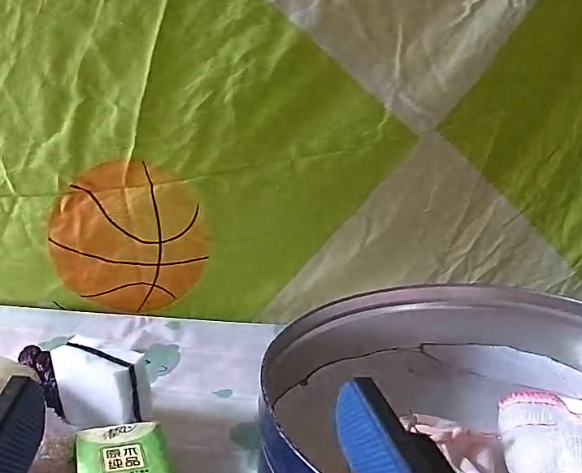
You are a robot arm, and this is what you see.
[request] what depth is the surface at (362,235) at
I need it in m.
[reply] About 0.425 m.
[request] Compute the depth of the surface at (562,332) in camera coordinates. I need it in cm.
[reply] 33.6 cm.
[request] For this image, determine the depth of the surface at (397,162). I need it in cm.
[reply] 39.6 cm from the camera.
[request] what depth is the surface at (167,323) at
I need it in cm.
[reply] Roughly 44.0 cm from the viewpoint.
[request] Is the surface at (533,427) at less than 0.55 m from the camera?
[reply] Yes
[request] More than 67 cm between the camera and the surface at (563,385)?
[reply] No
